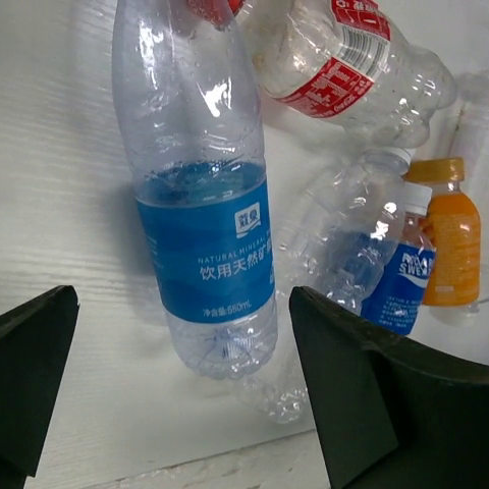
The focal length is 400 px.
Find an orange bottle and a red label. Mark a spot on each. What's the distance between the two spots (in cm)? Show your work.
Orange bottle: pixel (451, 226), depth: about 30.4 cm
Red label: pixel (338, 86), depth: about 19.2 cm
Offset in the image plane: about 14.1 cm
Depth offset = 30.4 - 19.2 = 11.2 cm
Total distance = sqrt(offset in the image plane^2 + depth offset^2) = sqrt(14.1^2 + 11.2^2) = 18.0 cm
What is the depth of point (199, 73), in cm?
18.6
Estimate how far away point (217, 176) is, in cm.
17.0
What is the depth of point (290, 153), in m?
0.26
